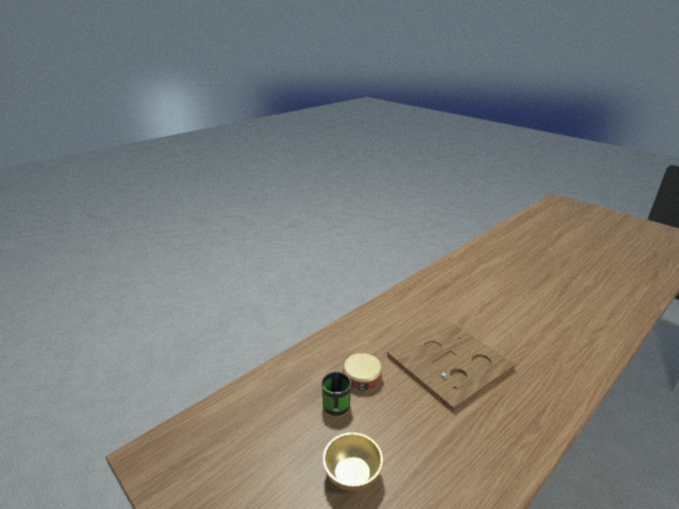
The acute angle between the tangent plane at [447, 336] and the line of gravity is 90 deg.
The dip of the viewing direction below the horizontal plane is 30 deg.
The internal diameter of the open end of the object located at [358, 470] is 96 millimeters.
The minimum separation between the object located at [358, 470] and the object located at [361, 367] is 139 millimeters.
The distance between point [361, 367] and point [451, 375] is 201 millimeters.
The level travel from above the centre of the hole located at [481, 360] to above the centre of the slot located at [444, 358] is 83 millimeters.
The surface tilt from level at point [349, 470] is 0 deg.
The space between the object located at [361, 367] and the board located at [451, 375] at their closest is 44 millimeters.
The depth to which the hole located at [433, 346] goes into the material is 4 millimeters.
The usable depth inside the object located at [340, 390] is 58 millimeters.
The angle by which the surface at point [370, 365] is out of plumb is 90 deg.
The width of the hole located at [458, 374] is 38 millimeters.
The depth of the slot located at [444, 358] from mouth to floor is 4 millimeters.
